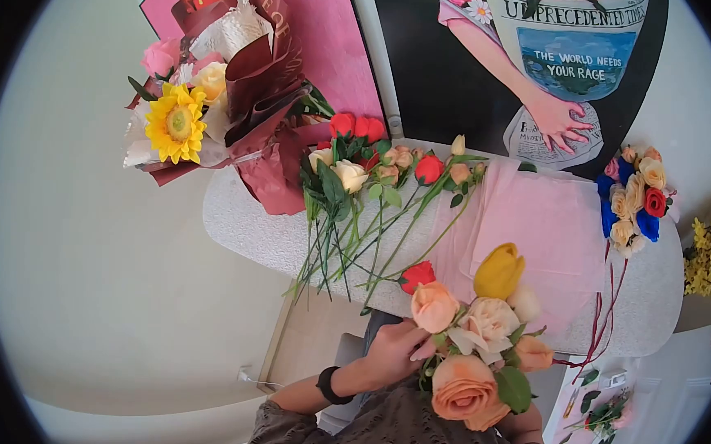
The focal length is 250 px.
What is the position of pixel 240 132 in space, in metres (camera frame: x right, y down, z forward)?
(-0.141, -0.108, 0.269)

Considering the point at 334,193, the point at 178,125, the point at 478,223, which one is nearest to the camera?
the point at 178,125

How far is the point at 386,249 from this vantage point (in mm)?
446

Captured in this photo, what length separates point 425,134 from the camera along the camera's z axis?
0.50 metres

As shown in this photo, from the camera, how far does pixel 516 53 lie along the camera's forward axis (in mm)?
249

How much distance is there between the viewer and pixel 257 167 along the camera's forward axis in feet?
1.39

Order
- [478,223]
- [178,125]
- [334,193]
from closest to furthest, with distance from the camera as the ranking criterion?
[178,125] → [478,223] → [334,193]

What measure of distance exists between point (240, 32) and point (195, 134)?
15.5 cm

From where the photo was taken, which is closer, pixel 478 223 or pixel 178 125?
pixel 178 125

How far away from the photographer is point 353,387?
29.5 centimetres

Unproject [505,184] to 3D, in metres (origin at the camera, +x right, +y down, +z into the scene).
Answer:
(0.262, -0.067, 0.381)

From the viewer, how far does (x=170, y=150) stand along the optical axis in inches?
8.93

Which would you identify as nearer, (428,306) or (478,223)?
(428,306)

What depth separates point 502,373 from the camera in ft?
0.40

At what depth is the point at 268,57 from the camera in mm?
251

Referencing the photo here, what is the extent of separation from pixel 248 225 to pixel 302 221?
5.97 inches

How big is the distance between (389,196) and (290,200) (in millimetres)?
196

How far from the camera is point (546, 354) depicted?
0.355 ft

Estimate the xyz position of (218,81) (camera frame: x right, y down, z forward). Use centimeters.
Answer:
(-16.1, -16.2, 22.7)

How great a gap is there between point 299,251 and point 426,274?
0.26 m

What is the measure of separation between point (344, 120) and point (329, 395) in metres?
0.49

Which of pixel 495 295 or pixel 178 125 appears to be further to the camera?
pixel 178 125

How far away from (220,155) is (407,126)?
375 millimetres
